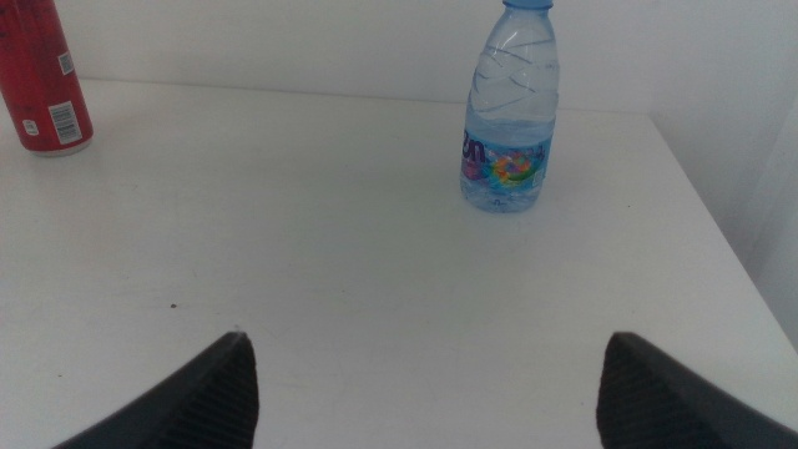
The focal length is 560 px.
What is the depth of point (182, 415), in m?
0.084
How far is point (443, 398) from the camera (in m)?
0.302
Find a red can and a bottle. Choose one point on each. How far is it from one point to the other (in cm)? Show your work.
Red can: pixel (40, 86), depth ~ 46.0 cm
Bottle: pixel (511, 107), depth ~ 39.0 cm
Offset in the image plane ~ 37.1 cm
Depth offset = 46.0 - 39.0 = 7.0 cm
Straight-line distance = sqrt(offset in the image plane**2 + depth offset**2) = sqrt(37.1**2 + 7.0**2) = 37.8 cm
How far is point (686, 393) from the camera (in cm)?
8.8
